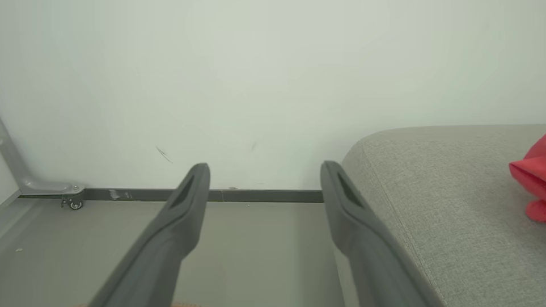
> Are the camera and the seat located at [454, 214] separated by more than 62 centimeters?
No
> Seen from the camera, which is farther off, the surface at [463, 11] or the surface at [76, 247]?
The surface at [76, 247]
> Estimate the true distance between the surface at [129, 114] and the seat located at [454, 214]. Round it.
76 centimeters
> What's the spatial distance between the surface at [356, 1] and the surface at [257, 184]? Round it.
54 centimeters
